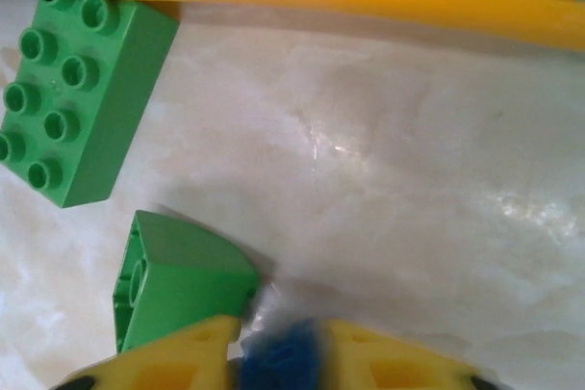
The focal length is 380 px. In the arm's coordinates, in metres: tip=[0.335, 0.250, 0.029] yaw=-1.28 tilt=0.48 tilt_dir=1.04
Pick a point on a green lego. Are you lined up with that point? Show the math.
Green lego: pixel (94, 52)
Going straight down, the gripper lands at: (301, 306)
Offset right in the picture ≈ -0.052 m
Offset up in the picture ≈ 0.072 m
Picture right, in the arm's axes = (cos(yaw), sin(yaw)) = (cos(-1.28), sin(-1.28)) = (0.287, -0.958)
Picture up, in the arm's axes = (-sin(yaw), cos(yaw)) = (0.958, 0.287)
Move = offset right · picture right + offset up · picture up = -0.052 · (0.287, -0.958) + 0.072 · (0.958, 0.287) = (0.054, 0.070) m
Goal = tip + move = (0.335, 0.250) + (0.054, 0.070) = (0.389, 0.320) m
Distance to move = √(0.054² + 0.070²) = 0.088 m
Lined up (within 0.02 m)? 0.088 ≥ 0.02, so no
